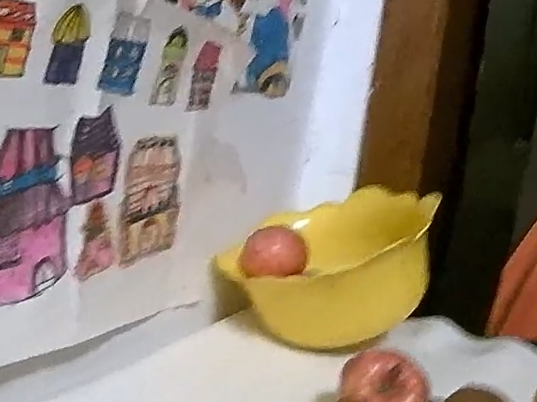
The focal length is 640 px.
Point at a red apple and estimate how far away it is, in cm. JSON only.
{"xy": [383, 387], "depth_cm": 42.4}
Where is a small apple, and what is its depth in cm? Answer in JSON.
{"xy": [274, 252], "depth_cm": 60.6}
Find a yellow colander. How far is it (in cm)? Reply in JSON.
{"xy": [364, 278], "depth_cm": 53.5}
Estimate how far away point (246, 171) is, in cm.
64.1
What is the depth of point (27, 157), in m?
0.36
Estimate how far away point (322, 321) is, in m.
0.56
